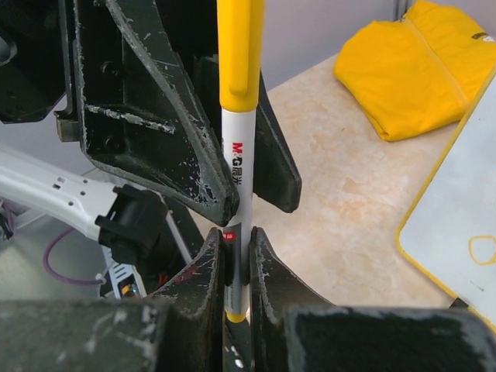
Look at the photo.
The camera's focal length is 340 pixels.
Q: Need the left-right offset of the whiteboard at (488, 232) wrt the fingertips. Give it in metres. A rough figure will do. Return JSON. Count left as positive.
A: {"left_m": -0.25}
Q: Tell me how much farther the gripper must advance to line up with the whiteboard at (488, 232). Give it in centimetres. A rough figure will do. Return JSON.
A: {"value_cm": 11}
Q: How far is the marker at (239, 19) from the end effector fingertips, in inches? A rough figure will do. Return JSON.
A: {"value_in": 4}
